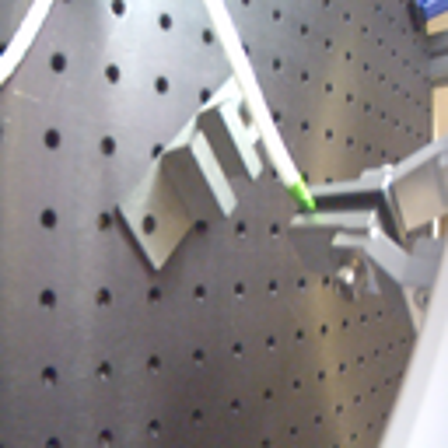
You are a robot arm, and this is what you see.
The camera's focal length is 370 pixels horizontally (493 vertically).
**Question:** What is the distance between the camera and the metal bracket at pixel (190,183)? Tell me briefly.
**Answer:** About 16.2 cm.

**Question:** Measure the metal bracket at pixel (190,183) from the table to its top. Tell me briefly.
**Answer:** I'd say 2.9 cm.

